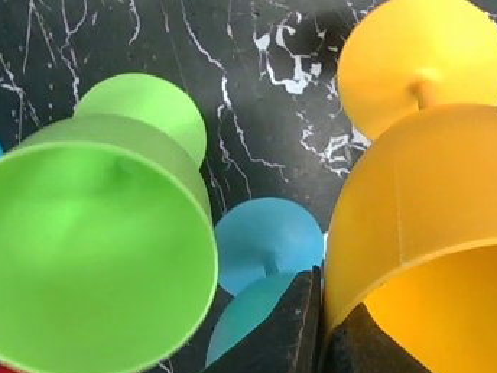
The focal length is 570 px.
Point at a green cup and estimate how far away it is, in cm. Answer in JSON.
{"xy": [75, 265], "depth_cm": 21.5}
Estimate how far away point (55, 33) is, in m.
0.30
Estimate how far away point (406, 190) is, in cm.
11.8
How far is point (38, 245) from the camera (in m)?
0.21
